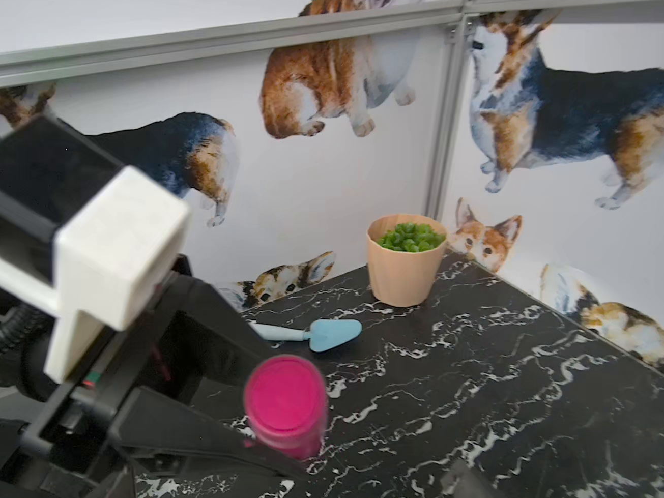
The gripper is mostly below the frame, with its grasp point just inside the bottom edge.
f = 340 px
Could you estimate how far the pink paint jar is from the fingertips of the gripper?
Around 31 millimeters.
